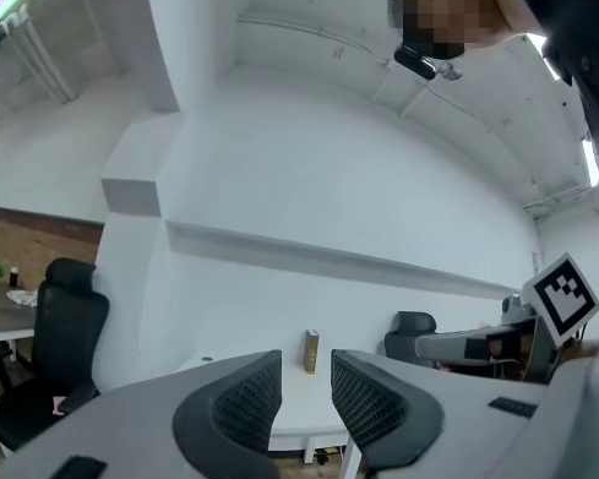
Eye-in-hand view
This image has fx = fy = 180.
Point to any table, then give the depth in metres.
(298,419), 0.47 m

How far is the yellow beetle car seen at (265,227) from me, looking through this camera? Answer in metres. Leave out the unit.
Not visible.

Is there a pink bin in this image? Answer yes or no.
No.

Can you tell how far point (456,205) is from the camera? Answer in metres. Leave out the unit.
1.47

